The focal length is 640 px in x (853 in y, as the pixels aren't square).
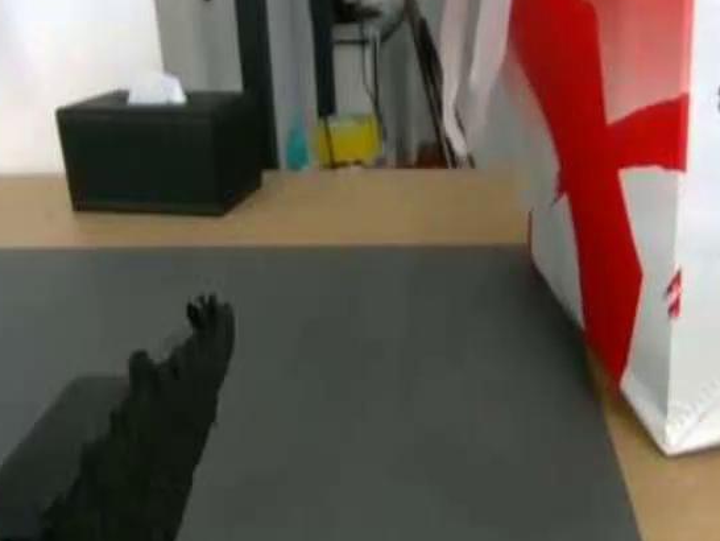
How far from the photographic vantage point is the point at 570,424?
0.42 meters

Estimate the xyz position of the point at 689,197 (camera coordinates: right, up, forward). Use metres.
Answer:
(0.185, 0.031, 0.340)

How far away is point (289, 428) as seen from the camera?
1.461 feet

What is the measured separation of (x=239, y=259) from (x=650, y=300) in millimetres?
435

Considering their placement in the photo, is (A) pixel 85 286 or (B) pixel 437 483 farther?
(A) pixel 85 286

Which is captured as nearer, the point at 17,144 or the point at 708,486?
the point at 708,486

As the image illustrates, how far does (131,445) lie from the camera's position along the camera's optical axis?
0.308ft

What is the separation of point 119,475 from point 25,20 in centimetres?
102.7

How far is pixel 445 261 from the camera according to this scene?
2.116 feet

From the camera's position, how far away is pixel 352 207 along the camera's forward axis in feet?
2.62

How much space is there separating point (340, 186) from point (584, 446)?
533 millimetres

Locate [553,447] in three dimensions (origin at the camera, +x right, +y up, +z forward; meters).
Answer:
(0.127, -0.087, 0.401)

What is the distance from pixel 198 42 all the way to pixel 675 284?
877mm

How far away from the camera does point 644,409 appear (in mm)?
384

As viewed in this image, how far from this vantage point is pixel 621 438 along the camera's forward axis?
400 millimetres

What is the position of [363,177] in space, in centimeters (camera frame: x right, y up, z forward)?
(0.8, 9.5, 90.4)

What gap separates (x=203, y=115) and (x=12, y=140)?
416 mm

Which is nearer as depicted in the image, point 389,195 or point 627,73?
point 627,73

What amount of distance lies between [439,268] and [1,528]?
22.46 inches

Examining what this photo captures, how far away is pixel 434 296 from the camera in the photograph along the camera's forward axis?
58.6cm

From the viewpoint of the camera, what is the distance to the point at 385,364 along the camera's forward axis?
1.630 feet

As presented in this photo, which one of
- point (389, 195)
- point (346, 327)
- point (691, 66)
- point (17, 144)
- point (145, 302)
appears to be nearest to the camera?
point (691, 66)

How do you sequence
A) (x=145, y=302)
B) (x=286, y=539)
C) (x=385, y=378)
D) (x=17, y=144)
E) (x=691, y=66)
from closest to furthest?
1. (x=691, y=66)
2. (x=286, y=539)
3. (x=385, y=378)
4. (x=145, y=302)
5. (x=17, y=144)
